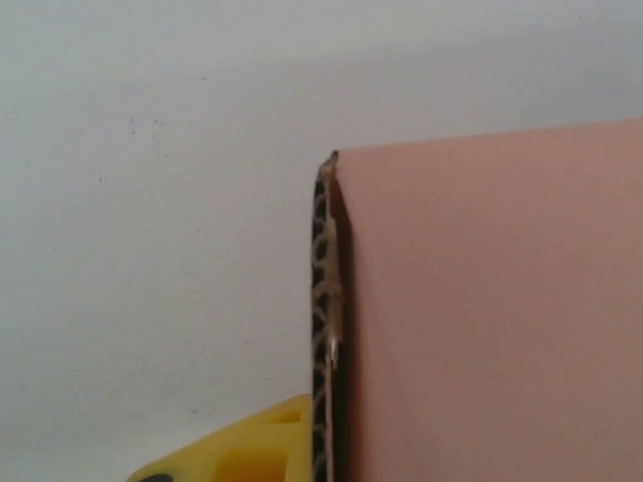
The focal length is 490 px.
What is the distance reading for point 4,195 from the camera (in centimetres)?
18.4

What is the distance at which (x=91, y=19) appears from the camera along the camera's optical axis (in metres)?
0.21

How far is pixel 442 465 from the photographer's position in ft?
0.19

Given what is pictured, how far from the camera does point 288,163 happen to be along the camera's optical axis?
7.81 inches

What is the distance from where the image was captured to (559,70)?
0.23 metres

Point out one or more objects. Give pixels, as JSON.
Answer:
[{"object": "pink panel", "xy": [524, 340]}]

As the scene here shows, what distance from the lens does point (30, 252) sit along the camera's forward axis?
17.8cm

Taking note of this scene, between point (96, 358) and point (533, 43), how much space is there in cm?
22.9

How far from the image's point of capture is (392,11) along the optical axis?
0.23 metres

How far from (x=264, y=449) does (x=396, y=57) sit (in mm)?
191

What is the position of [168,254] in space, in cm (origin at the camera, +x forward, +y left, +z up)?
(18.3, 5.7, -0.5)

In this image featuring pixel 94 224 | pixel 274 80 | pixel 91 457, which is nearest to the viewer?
pixel 91 457

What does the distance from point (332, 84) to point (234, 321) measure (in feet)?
0.35

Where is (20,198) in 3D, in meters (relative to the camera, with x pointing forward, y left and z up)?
(0.184, 0.114, 0.016)

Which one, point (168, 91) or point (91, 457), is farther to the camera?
point (168, 91)

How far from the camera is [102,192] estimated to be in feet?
0.62

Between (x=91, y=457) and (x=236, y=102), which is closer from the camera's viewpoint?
(x=91, y=457)

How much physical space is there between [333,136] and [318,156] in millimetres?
11
